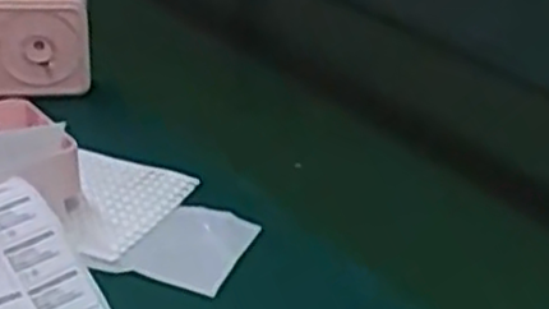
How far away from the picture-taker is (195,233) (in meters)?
0.660

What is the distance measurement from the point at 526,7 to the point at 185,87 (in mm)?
417

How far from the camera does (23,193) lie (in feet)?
1.929

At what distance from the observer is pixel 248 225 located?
670mm

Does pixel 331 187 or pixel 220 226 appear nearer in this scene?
pixel 220 226

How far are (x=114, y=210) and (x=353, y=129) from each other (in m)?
0.238

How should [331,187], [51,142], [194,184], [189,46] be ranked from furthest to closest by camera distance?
[189,46] → [331,187] → [194,184] → [51,142]

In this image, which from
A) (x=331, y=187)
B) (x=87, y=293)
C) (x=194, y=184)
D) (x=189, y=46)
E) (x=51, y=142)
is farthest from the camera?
(x=189, y=46)

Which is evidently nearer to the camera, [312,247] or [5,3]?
[312,247]

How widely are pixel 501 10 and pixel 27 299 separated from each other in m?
0.562

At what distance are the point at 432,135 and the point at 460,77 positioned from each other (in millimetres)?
63

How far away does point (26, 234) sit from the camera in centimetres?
56.8

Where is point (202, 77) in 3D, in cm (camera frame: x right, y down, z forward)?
(-8.8, -9.5, 110.9)

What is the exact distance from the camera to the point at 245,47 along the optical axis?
1193mm

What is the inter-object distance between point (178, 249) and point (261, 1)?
2.140 feet

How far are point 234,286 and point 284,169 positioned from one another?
7.45 inches

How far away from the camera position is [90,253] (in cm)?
63.6

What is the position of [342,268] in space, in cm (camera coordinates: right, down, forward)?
(4.8, 7.9, 62.5)

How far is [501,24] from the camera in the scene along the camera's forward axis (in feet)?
2.950

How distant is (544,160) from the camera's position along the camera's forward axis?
0.852 m

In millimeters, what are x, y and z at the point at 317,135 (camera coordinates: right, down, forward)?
(39, -17, 809)

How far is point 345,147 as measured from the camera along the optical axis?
0.811 metres
